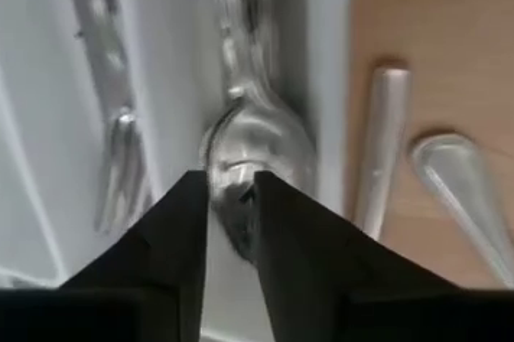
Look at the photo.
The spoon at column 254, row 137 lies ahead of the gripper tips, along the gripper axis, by 5.3 centimeters.
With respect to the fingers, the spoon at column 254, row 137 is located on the right.
